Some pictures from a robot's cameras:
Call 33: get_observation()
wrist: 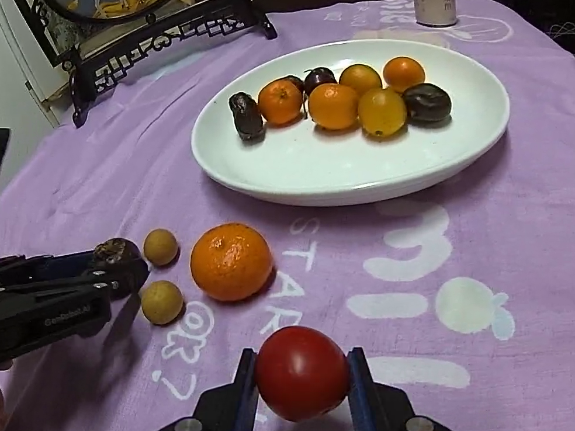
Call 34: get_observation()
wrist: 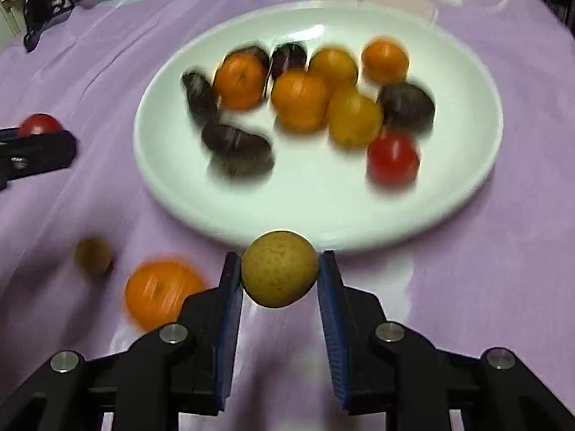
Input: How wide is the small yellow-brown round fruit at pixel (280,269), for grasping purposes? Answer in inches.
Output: 1.0 inches
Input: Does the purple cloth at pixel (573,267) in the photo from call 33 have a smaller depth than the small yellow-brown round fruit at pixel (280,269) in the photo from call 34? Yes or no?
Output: no
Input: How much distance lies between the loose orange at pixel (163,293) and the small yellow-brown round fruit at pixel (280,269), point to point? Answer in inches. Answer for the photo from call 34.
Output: 3.2 inches
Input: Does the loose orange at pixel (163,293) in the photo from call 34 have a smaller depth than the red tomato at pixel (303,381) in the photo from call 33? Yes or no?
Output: no
